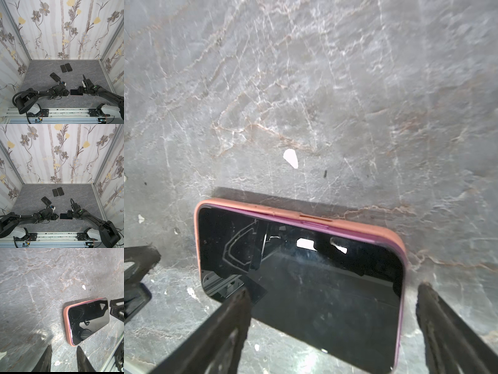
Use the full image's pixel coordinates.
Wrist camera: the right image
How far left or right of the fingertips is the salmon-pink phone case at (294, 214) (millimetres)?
23 millimeters left

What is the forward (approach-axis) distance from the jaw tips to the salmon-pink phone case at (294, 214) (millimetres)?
51 millimeters

